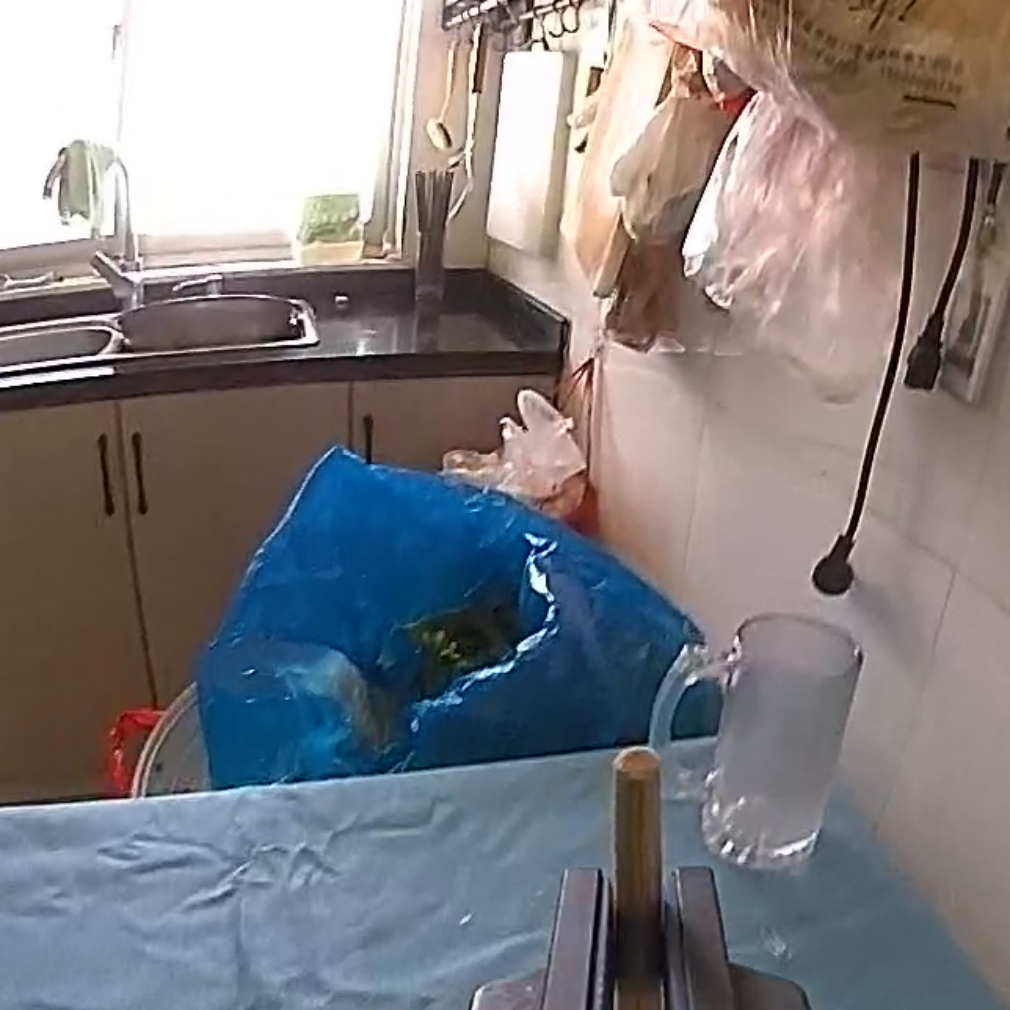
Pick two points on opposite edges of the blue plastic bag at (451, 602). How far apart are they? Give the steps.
Actual size ≈ 39.3 cm
Edges: (223, 624), (646, 584)
Apparent size = √((646 - 223)² + (624 - 584)²) = 425 px
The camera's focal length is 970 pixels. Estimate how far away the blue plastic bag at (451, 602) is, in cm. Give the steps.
Distance from the camera = focal length · actual size / apparent size = 970 · 39.3 / 425 = 89.7 cm
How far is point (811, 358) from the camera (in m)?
0.73
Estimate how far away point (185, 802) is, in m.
0.59
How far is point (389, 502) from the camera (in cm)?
84.4
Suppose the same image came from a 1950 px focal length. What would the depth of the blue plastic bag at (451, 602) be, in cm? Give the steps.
Distance from the camera = focal length · actual size / apparent size = 1950 · 39.3 / 425 = 180.3 cm
